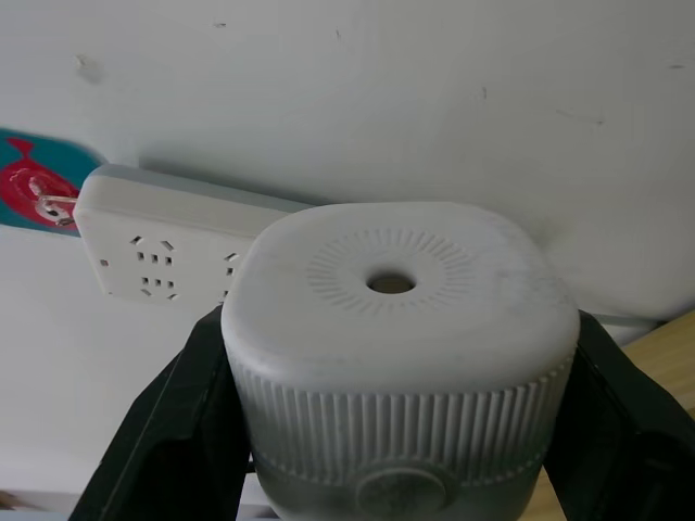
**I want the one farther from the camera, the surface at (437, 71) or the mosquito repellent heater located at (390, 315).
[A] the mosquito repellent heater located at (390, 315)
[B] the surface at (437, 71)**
B

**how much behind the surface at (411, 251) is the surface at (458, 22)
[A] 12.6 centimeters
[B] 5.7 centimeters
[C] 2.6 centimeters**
B

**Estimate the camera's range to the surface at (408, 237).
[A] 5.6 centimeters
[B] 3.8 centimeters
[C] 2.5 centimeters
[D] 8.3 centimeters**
D

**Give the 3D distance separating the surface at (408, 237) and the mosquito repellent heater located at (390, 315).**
2.3 centimeters

